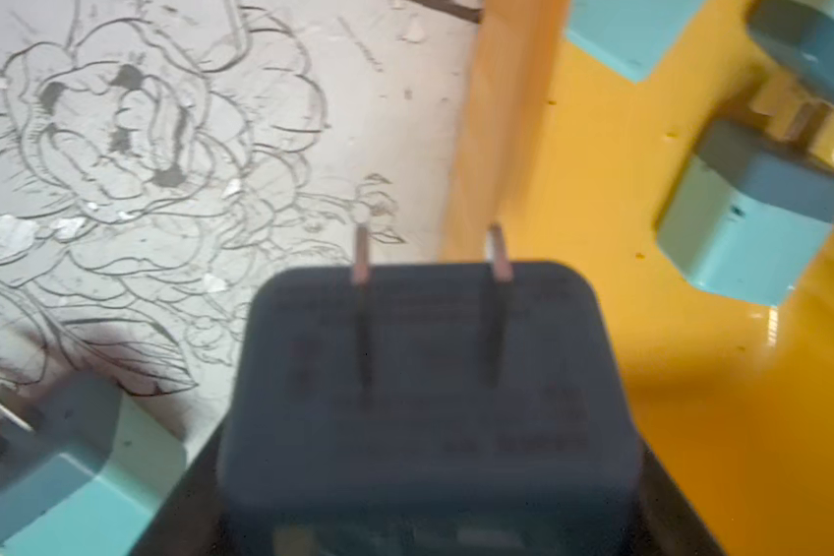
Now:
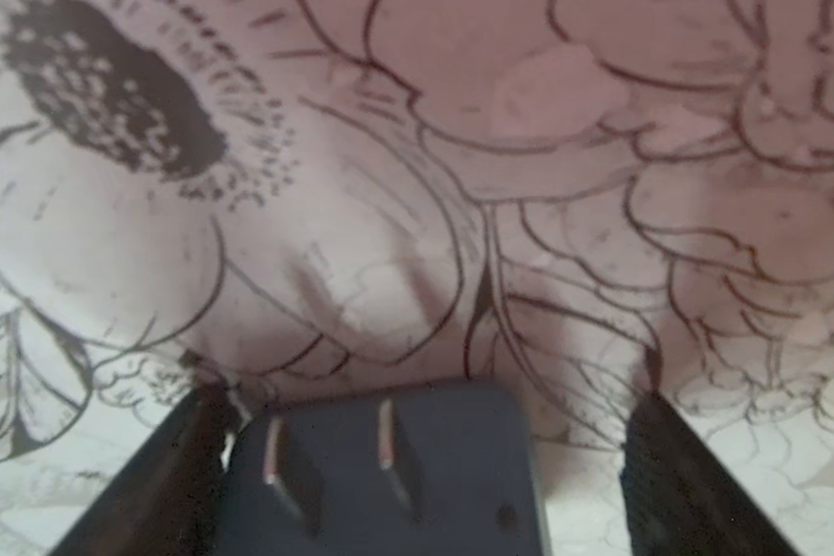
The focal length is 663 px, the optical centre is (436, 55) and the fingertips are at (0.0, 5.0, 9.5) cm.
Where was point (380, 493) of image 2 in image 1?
[27, 435]
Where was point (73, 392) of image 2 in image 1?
out of view
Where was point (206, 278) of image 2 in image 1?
out of view
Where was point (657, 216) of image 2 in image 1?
[93, 263]
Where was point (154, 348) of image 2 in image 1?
out of view
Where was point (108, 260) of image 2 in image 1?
out of view
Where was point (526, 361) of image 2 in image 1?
[100, 353]
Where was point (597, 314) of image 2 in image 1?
[110, 316]
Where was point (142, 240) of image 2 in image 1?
out of view
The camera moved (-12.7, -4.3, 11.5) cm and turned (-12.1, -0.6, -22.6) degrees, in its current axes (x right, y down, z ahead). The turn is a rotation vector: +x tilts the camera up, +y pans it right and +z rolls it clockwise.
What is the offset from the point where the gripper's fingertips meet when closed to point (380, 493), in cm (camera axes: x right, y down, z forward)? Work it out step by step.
In image 1: (27, 435)
Lens distortion: small
With the camera's turn undone = (27, 435) rotated by (12.1, 0.6, 22.6) degrees = (-17, 103)
Parallax in x = -17 - 380 = -397 px
Pixels from centre = -17 - 436 = -453 px
Depth = (focal length × move right - pixels from centre × move ahead) / parallax = (663 × (-12.7) - (-453) × 11.5) / (-397) = (-8420.1 - (-5209.5)) / (-397) = -3210.6 / (-397) = 8.1 cm
Right of the camera ≈ -0.7 cm
Down from the camera ≈ 5.0 cm
From the fingertips = (right, down, depth) - fingertips = (-0.7, 5.0, 8.1) - (0.0, 5.0, 9.5) = (-0.7, 0.0, -1.4) cm
Between the fingers? yes
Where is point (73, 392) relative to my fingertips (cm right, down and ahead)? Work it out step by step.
In image 1: out of view, so can't triangulate
Depth ≈ 9.3 cm
Right of the camera ≈ -5.1 cm
Down from the camera ≈ 4.4 cm
From the fingertips = (right, down, depth) - fingertips = (-5.1, 4.4, 9.3) - (0.0, 5.0, 9.5) = (-5.1, -0.6, -0.2) cm
Between the fingers? no
